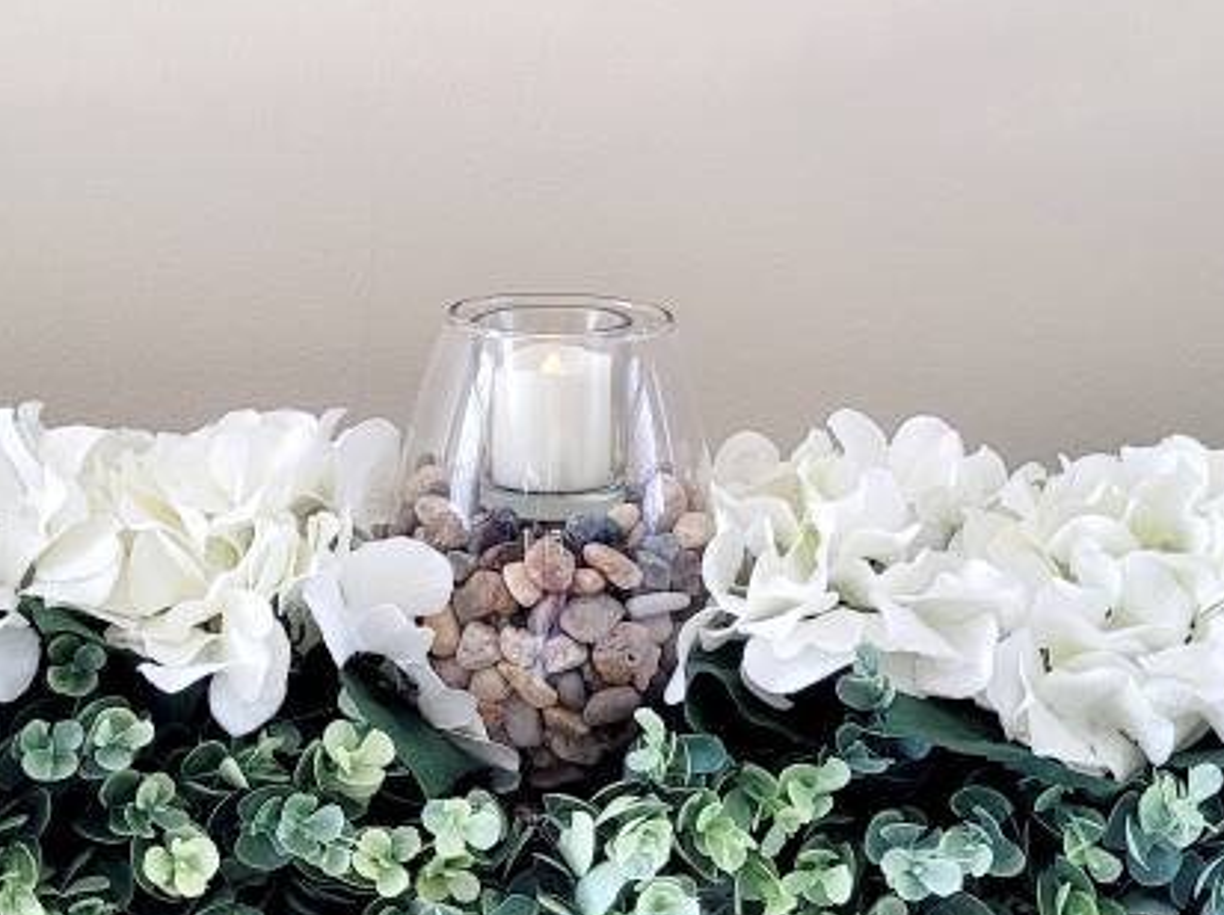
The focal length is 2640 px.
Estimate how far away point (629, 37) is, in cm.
99.2
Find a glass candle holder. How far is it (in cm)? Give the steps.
Location: (561, 516)
Edge pixels: (549, 294), (567, 780)
Apparent size = sqrt((567 - 549)^2 + (780 - 294)^2) = 486 px
True size: about 15.2 cm
Distance from the camera = focal length * true size / apparent size = 2640 * 15.2 / 486 = 82.6 cm
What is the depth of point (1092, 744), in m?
0.781
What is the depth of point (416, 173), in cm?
100.3
